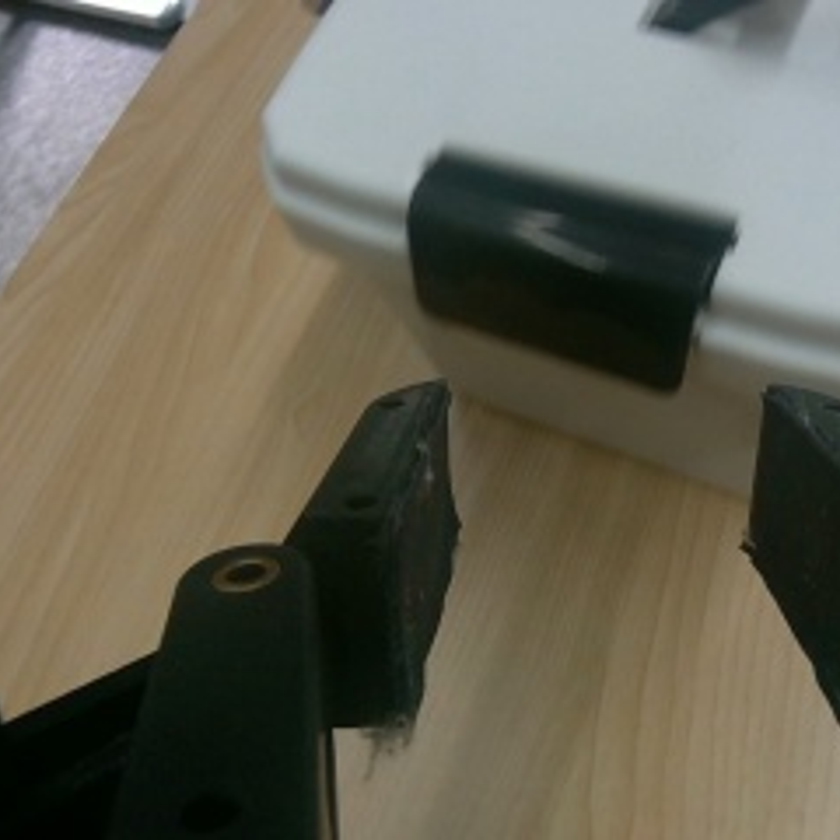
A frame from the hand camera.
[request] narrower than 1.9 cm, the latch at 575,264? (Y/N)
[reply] N.
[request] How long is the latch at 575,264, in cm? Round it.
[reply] I make the latch at 575,264 about 7 cm.
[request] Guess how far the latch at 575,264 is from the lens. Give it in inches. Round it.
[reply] Approximately 6 in.
